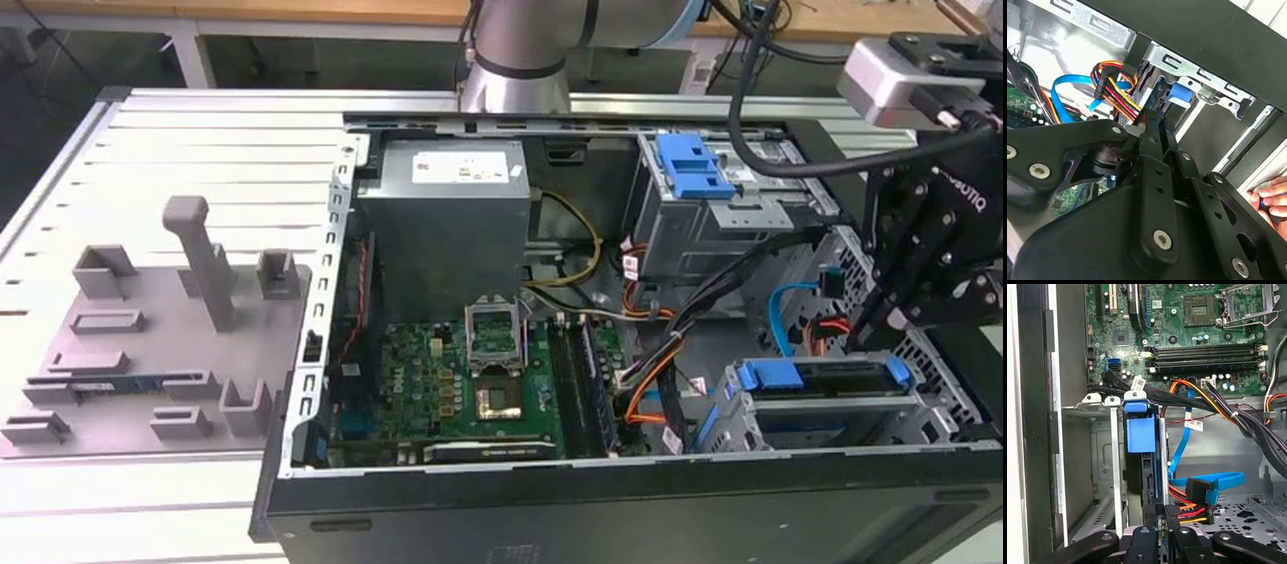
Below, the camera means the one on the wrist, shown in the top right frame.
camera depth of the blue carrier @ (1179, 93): 6.5 in
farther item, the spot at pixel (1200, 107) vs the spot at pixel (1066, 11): the spot at pixel (1200, 107)
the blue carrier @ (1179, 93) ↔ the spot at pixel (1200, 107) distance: 0.9 in
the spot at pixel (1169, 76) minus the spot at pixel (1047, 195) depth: 3.9 in
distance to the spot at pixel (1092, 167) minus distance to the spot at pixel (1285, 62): -1.3 in
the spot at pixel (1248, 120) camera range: 6.6 in
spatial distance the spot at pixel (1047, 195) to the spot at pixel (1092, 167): 1.7 in
